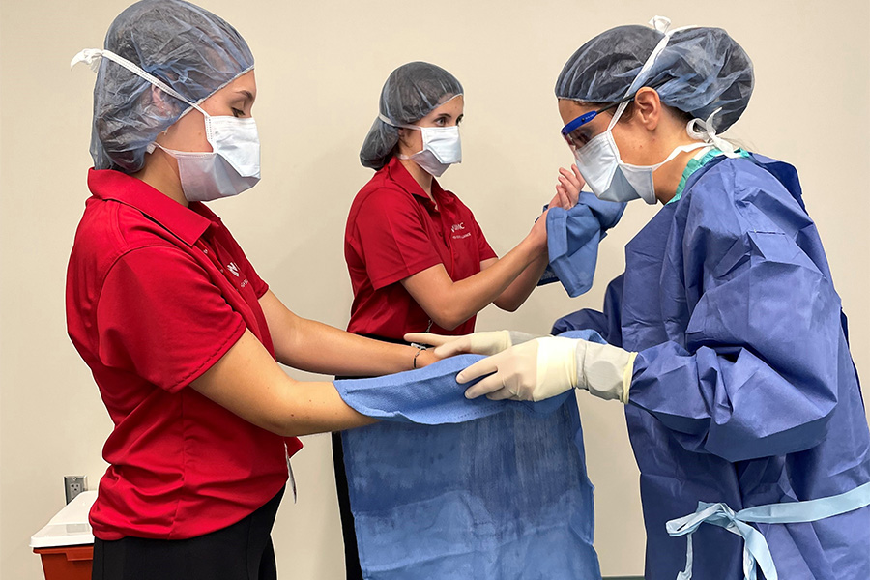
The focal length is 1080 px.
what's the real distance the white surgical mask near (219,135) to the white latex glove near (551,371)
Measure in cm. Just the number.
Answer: 57.7
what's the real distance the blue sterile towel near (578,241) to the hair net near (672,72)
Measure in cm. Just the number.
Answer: 48.1
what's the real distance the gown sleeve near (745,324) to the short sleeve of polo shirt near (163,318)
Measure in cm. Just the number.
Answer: 73.9
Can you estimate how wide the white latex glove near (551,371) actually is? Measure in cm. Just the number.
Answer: 8.2
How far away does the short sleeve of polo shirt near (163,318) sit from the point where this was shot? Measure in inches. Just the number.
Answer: 54.6
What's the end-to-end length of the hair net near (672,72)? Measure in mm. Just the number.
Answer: 274
